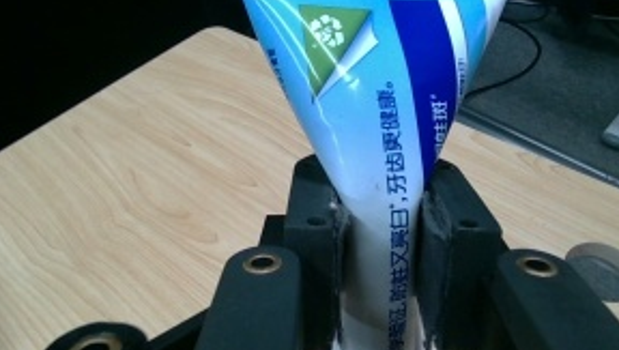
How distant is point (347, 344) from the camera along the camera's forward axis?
9.5cm

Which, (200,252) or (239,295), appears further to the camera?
(200,252)

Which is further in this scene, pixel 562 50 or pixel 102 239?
pixel 562 50

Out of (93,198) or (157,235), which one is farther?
(93,198)

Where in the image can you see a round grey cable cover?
[602,273]

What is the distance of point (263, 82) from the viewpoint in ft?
1.77

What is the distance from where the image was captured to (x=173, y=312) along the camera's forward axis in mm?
356

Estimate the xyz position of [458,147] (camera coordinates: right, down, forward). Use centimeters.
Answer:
(13.9, -2.6, 42.6)

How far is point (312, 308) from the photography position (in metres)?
0.08

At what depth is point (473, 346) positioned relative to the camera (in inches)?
3.14

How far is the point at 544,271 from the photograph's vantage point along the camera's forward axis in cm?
7.1

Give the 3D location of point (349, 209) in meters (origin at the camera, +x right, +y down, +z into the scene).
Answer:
(0.008, 0.006, 0.088)

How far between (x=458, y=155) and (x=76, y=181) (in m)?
0.37

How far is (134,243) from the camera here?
40.8cm

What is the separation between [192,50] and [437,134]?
1.889 ft

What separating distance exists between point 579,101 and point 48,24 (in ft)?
4.43

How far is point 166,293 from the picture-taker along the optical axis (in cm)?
36.8

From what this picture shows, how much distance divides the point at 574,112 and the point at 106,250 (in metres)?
1.33
